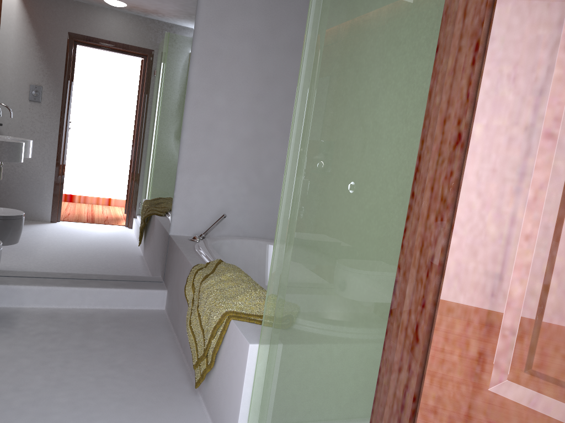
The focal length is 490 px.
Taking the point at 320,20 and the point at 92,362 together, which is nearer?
the point at 320,20

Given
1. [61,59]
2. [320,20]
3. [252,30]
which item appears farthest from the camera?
[252,30]

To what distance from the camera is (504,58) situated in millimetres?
616

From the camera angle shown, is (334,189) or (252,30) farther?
(252,30)

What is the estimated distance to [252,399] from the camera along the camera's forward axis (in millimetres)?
1625

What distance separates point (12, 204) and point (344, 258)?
7.83 feet

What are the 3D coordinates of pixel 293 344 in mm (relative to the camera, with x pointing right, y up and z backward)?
(32, -393, -1442)

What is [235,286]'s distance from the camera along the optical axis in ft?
6.75

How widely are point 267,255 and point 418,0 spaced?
2.44 metres

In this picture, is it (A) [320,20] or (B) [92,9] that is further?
(B) [92,9]

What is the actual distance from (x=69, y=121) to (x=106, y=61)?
42 cm

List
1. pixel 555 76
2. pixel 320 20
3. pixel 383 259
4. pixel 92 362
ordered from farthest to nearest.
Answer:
pixel 92 362
pixel 320 20
pixel 383 259
pixel 555 76

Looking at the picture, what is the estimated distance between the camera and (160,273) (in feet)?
10.6

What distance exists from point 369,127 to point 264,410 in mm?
993

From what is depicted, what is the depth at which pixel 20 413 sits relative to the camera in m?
1.80

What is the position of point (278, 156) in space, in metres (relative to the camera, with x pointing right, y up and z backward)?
(-0.03, 0.38, -3.43)

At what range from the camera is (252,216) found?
11.3 feet

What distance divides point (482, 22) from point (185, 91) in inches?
104

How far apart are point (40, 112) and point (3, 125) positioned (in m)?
0.21

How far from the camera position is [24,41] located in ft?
9.00

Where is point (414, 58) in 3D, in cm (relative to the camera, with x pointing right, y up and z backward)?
(28, 32, -102)

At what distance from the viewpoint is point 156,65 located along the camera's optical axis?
3.02 meters

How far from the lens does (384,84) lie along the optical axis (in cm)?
112
